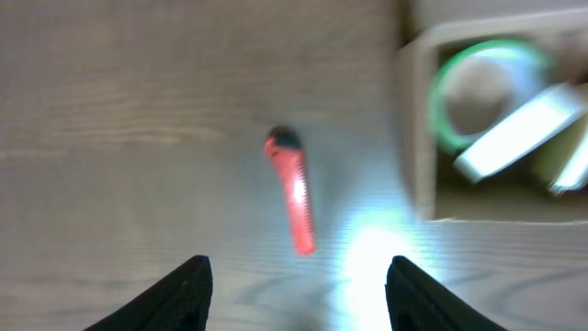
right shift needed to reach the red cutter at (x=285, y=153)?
no
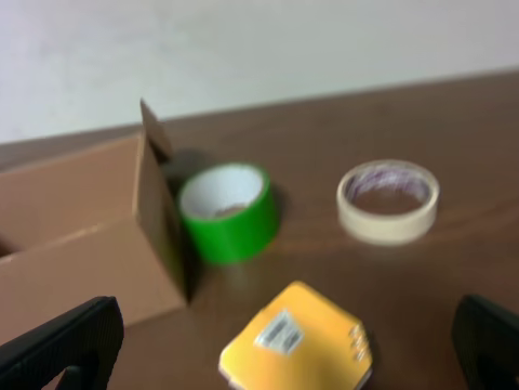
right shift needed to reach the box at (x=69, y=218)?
no
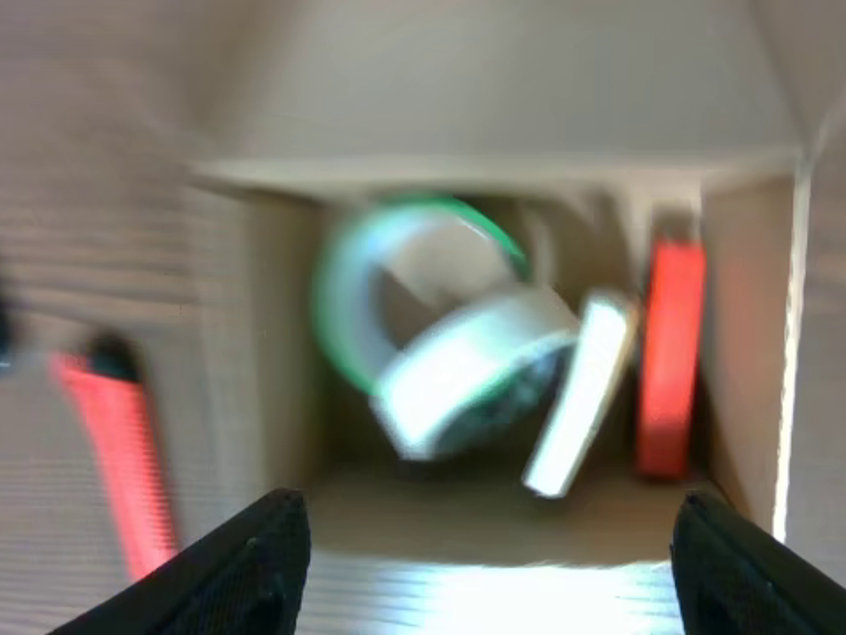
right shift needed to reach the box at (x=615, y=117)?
yes
